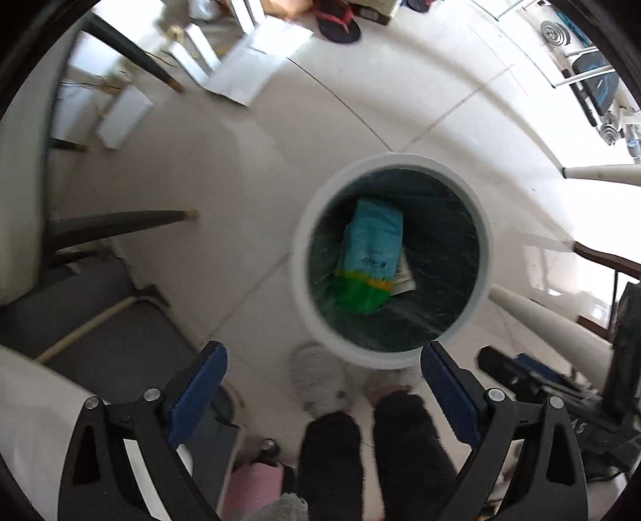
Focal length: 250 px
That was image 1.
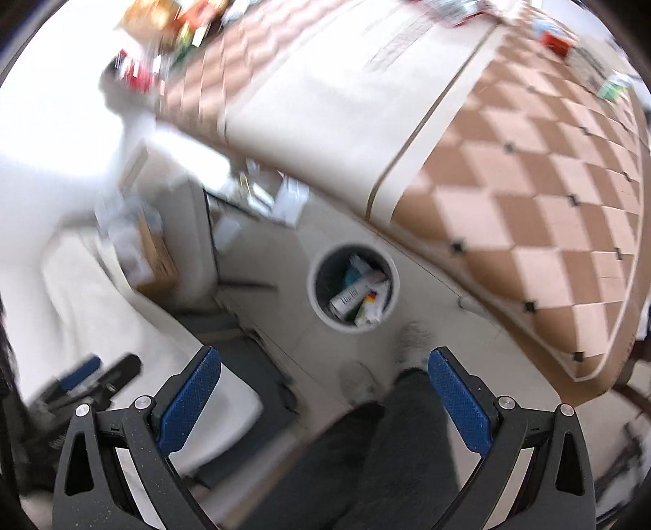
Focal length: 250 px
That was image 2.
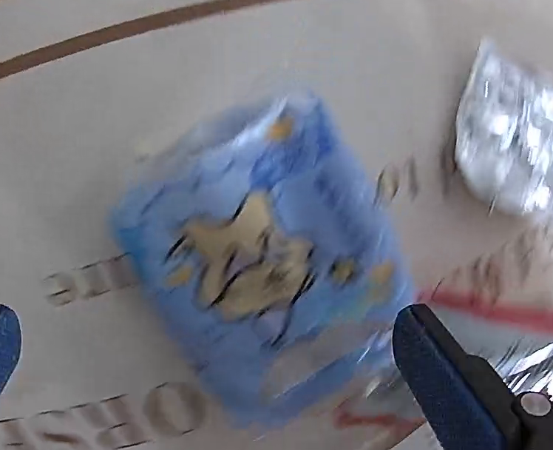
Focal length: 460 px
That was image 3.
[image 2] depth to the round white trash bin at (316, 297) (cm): 66
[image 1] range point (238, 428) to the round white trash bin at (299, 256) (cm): 48
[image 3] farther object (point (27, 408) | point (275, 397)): point (275, 397)
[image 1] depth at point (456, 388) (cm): 7
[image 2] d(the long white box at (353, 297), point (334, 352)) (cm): 29
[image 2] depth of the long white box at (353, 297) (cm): 68
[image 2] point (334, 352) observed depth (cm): 87
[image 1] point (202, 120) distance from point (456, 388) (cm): 58
